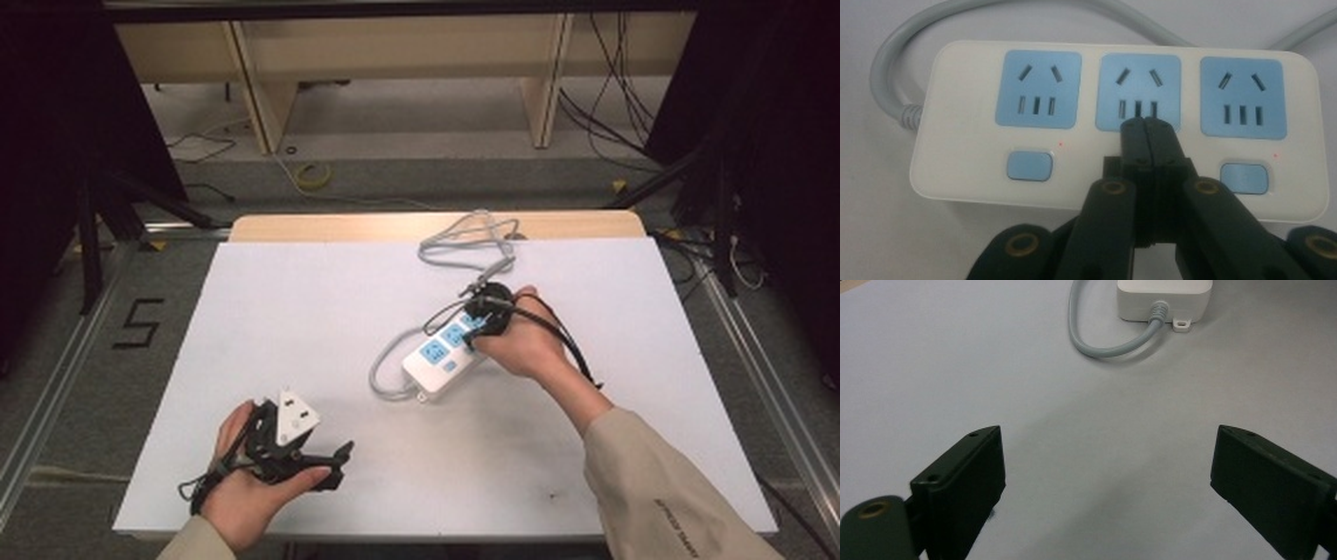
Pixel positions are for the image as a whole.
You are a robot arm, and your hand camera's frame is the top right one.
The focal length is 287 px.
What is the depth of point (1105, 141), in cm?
11.5
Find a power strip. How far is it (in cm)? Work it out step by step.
Pixel: (964, 142)
Endpoints: (923, 114), (1323, 140)
Size in the image = √((1323 − 923)² + (140 − 114)²) = 401 px
True size ≈ 16.4 cm
Distance from the camera = focal length × true size ÷ size in the image = 287 × 16.4 ÷ 401 = 11.7 cm
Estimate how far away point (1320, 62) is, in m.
0.150
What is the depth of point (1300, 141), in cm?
11.1
